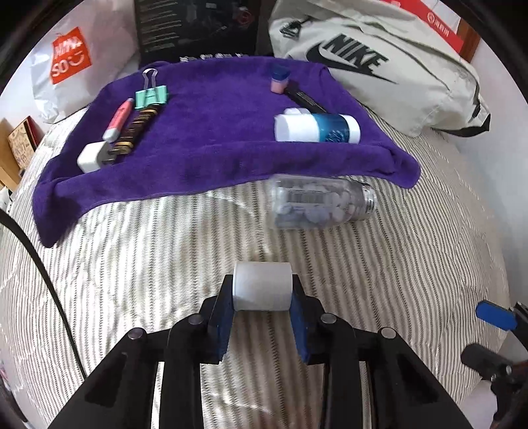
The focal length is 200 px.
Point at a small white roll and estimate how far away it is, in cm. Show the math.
Position in the image: (262, 286)
Edges: (232, 286), (292, 286)
Size in pixels = 292 - 232 = 60 px
Physical size ≈ 3.1 cm
Depth = focal length · physical size / size in pixels = 200 · 3.1 / 60 = 10.3 cm
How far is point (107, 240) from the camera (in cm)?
13.1
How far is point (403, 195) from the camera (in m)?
0.179
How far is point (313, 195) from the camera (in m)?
0.127
